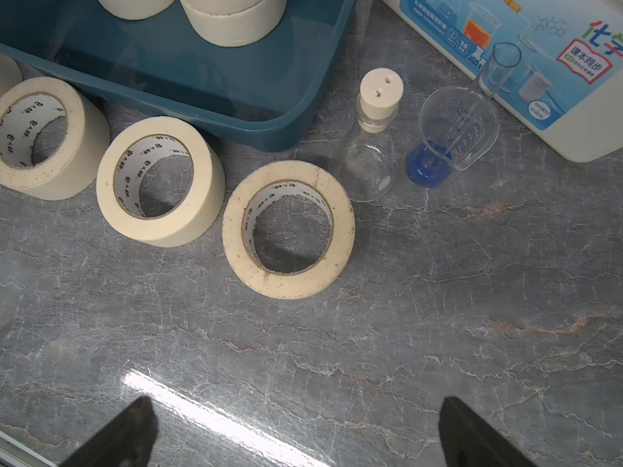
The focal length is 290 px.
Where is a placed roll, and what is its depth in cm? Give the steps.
Location: (281, 179)
Edge pixels: (288, 160), (288, 298)
Apparent size = 298 - 160 = 138 px
Physical size: about 11.6 cm
Depth = focal length * physical size / apparent size = 290 * 11.6 / 138 = 24.4 cm
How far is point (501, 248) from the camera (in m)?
0.266
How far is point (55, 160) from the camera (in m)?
0.290
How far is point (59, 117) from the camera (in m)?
0.342
